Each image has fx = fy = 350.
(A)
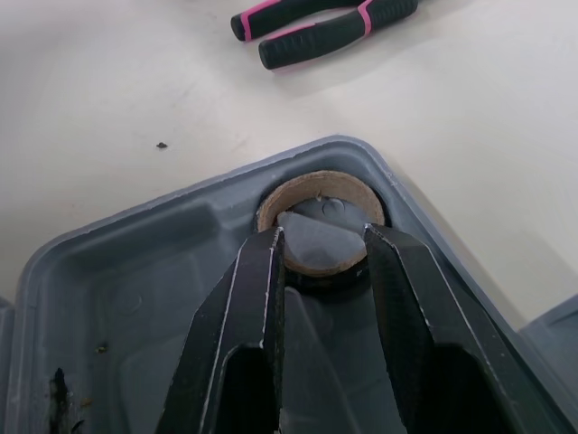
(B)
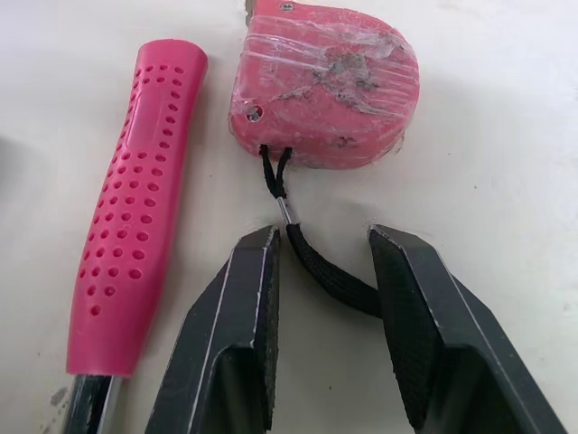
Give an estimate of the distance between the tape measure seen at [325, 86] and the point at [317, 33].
0.9 inches
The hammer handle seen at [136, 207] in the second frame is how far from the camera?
Close to 3.6 inches.
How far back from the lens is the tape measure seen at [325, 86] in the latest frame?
4.0 inches from the camera.
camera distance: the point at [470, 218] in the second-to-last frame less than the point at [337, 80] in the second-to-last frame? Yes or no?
yes
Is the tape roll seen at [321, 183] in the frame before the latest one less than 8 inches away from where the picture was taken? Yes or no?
yes
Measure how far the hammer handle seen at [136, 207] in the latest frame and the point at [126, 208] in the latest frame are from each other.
0.1 inches or so.
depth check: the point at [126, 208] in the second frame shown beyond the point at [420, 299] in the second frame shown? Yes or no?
yes
